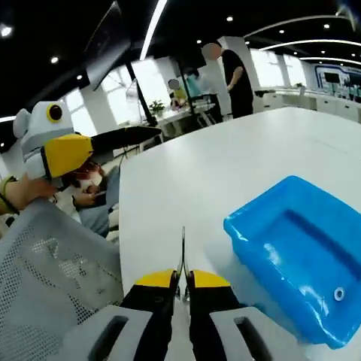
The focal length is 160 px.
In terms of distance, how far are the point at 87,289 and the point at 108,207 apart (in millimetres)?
736

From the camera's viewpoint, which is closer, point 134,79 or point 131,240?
point 131,240

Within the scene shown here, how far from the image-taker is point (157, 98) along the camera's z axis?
3.642 meters

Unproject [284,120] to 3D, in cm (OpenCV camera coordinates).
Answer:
(46.7, -28.5, 57.1)

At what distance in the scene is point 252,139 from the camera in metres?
0.451

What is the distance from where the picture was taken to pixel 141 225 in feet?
0.859

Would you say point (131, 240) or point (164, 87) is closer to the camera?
point (131, 240)

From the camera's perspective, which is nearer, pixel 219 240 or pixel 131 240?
pixel 219 240

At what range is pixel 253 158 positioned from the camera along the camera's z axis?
347 mm

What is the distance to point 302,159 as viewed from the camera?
281 mm

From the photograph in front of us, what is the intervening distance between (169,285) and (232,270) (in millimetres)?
105

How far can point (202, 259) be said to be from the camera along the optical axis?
0.172 m

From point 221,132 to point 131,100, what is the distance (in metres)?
0.556

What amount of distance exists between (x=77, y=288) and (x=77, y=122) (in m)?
4.363

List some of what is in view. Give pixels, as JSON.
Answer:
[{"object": "tweezers", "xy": [182, 255]}]

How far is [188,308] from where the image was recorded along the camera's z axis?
12.2 cm

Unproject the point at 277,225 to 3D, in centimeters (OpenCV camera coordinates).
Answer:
(12.5, 5.5, 17.2)

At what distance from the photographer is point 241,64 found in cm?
136.3
